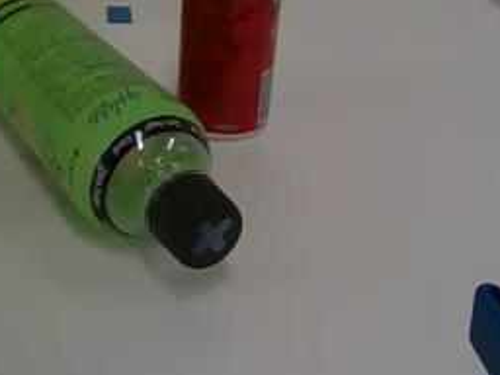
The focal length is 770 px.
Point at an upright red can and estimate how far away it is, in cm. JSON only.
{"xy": [231, 30], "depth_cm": 38.7}
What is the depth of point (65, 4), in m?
0.60
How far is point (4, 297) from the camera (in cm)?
29.7
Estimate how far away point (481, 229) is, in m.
0.36
